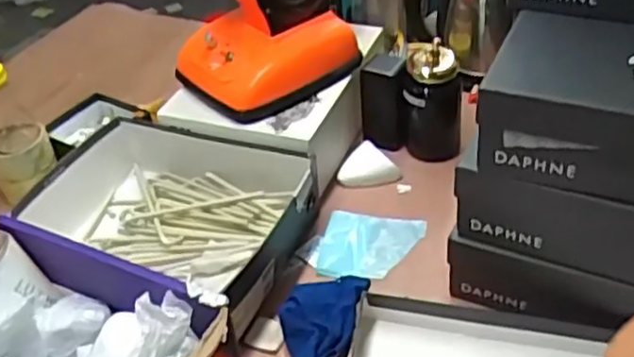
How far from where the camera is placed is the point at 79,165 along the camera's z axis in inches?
37.70

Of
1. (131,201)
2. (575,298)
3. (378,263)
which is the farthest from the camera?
(131,201)

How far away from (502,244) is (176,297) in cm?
32.9

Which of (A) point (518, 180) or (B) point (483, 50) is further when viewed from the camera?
(B) point (483, 50)

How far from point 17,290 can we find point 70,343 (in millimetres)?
85

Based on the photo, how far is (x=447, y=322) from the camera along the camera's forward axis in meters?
0.73

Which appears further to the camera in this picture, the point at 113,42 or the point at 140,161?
the point at 113,42

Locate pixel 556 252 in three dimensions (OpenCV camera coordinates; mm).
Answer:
(237, 73, 710)

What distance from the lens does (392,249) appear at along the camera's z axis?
882 mm

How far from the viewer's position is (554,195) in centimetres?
67.3

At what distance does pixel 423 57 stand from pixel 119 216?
45.4cm

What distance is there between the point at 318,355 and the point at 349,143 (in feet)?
1.15

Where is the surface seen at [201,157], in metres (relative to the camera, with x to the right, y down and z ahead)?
(-0.152, -0.028, 0.948)

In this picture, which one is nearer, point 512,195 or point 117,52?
point 512,195

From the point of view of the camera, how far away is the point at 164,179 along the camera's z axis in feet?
3.22

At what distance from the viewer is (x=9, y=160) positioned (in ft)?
3.13

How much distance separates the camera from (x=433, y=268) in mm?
845

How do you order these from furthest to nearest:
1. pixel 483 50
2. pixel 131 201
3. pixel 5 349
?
pixel 483 50, pixel 131 201, pixel 5 349

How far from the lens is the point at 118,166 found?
0.99 meters

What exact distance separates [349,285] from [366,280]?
0.02 metres

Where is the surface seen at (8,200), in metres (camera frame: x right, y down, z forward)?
(-0.439, 0.031, 1.027)

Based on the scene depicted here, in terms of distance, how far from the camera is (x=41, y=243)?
0.73 meters

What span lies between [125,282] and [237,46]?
35.9cm
